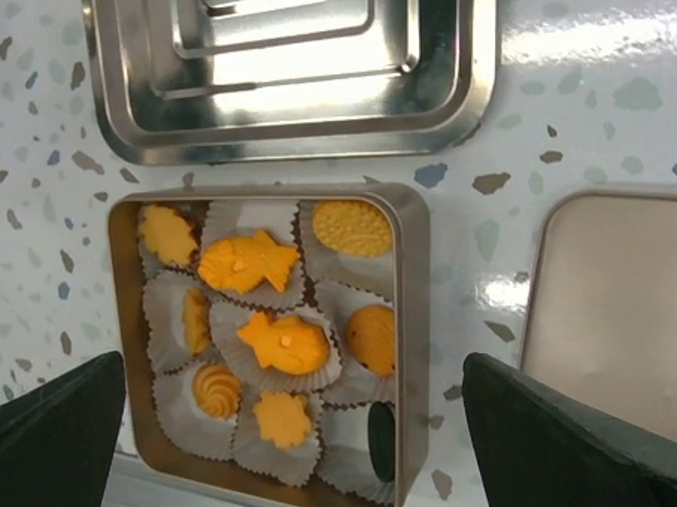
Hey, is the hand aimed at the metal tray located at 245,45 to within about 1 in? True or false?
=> false
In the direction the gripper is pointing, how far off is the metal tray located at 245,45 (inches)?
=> about 10.1 in
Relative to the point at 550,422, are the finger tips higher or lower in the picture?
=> higher
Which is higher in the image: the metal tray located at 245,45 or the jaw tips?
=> the metal tray located at 245,45
